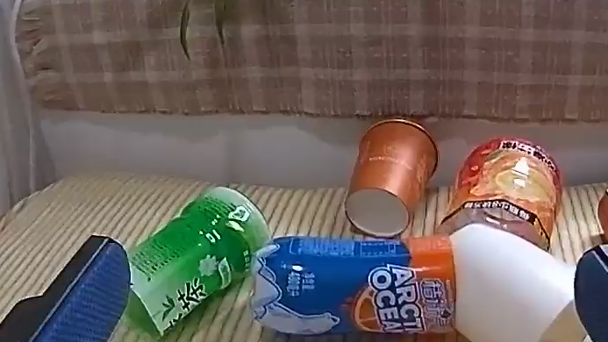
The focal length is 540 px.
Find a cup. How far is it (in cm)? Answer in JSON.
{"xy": [396, 165], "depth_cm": 42.1}
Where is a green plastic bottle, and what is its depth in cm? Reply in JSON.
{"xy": [201, 252], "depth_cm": 33.2}
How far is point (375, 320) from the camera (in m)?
0.30
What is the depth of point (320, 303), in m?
0.30
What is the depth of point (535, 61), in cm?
45.0
